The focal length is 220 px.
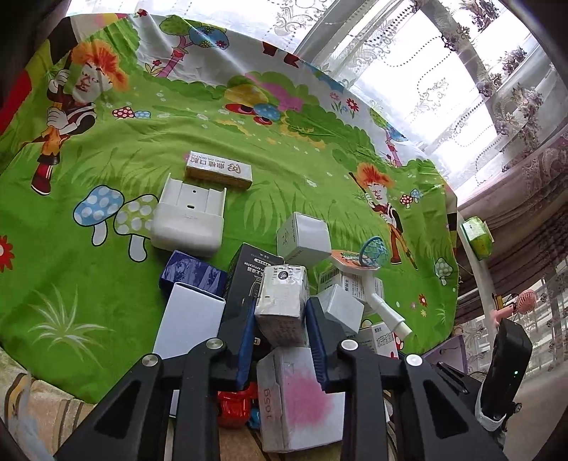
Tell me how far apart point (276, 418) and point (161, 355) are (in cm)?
7.4

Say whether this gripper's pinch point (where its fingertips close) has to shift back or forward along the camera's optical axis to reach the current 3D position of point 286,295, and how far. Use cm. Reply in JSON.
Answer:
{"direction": "back", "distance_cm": 2.3}

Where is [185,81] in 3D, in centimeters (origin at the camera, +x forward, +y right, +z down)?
(28.5, -17.0, -29.5)

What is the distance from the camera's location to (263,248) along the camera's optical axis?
0.743 feet

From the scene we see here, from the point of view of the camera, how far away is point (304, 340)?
120 mm

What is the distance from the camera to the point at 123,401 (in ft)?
0.142

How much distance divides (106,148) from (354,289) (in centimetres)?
31.9

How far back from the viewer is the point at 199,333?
0.118 metres

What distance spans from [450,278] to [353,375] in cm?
52.6

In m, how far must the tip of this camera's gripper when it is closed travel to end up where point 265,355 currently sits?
0.040

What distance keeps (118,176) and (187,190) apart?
0.080 m

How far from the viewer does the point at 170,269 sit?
0.144 meters

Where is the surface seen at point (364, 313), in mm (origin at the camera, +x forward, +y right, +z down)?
(223, 93, 76)

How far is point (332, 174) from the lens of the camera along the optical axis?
1.281 ft

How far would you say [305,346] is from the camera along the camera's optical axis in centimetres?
12.5

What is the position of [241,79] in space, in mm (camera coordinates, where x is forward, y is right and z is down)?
(334, -76, -325)

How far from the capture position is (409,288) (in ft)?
1.121

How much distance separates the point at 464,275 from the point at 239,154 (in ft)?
4.622

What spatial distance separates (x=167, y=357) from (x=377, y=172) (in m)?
0.541

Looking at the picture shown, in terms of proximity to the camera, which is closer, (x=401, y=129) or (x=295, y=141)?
(x=295, y=141)

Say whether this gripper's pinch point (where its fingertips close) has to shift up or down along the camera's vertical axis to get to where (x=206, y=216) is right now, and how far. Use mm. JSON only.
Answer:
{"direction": "up", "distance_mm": 60}

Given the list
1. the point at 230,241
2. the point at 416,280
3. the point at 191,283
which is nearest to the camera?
the point at 191,283

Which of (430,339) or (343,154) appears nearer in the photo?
(430,339)

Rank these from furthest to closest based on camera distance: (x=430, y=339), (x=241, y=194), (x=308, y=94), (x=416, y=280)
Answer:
1. (x=308, y=94)
2. (x=416, y=280)
3. (x=430, y=339)
4. (x=241, y=194)

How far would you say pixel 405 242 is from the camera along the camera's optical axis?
0.425 m

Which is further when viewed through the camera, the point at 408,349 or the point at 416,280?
the point at 416,280

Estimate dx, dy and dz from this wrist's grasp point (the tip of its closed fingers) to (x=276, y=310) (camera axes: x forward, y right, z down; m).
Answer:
(-0.030, -0.001, -0.004)
